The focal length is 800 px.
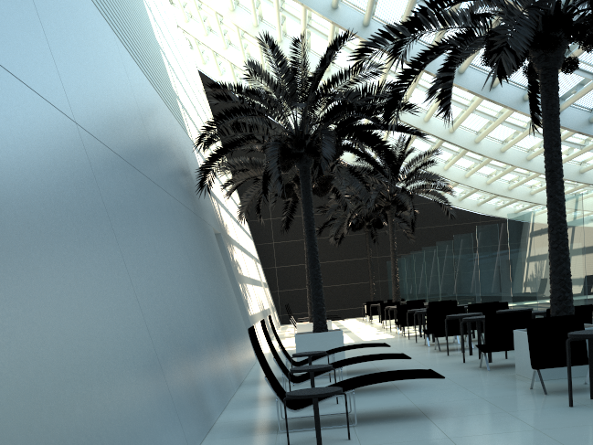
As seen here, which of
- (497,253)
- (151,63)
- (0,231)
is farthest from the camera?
(497,253)

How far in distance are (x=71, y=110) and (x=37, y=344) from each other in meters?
3.76

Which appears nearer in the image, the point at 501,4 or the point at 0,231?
the point at 0,231

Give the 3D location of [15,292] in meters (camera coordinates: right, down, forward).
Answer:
(-1.54, 0.38, 4.38)

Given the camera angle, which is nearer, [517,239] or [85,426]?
[85,426]

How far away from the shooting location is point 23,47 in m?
6.72

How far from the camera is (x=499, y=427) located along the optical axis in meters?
7.50

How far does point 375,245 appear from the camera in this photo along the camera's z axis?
4163 centimetres

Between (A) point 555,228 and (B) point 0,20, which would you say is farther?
(A) point 555,228

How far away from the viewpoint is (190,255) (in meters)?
12.9

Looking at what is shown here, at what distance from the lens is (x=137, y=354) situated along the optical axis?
670 centimetres

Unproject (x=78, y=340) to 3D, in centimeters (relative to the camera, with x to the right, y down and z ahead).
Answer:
(-143, 76, 518)

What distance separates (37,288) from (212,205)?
1659cm

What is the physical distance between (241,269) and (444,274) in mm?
6218

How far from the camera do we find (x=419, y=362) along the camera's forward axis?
48.0ft

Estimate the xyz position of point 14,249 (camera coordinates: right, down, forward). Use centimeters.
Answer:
(-162, 16, 462)

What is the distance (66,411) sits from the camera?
4.42 metres

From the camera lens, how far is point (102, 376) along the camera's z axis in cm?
543

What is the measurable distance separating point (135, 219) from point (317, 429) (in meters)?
3.27

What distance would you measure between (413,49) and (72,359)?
64.6 feet

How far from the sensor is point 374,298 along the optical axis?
125ft

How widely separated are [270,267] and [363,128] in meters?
24.9

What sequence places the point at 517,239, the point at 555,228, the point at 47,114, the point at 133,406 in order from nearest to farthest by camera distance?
the point at 133,406 < the point at 47,114 < the point at 555,228 < the point at 517,239
